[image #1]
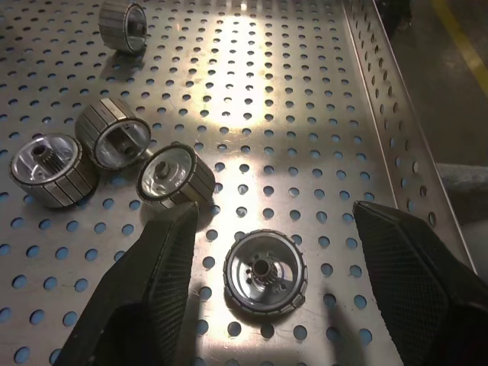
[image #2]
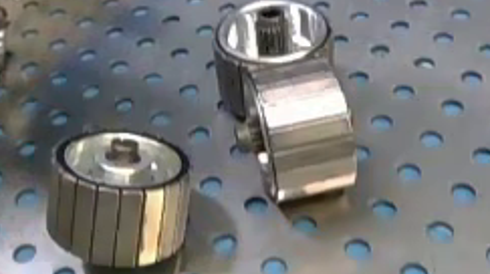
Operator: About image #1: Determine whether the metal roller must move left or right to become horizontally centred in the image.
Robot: Right
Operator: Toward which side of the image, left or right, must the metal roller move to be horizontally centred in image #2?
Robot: Right
